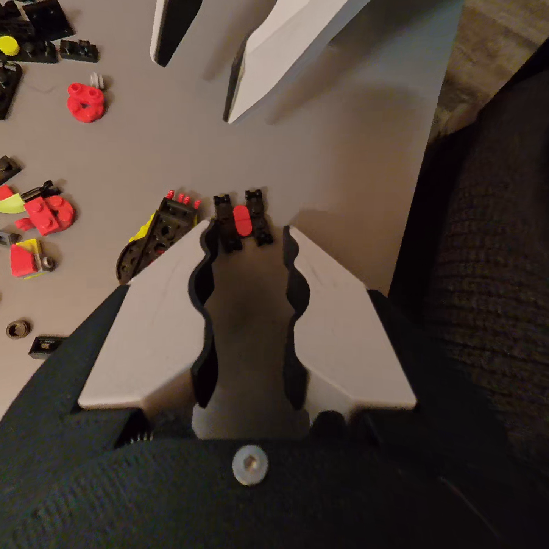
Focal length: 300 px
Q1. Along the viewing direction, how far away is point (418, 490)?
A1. 2.0 in

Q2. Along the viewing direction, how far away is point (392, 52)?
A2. 7.5 in

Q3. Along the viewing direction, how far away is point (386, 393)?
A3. 2.7 in

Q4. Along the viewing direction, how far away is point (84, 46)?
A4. 5.3 in

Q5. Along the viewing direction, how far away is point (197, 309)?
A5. 3.4 in

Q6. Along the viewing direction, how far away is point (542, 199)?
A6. 5.6 in

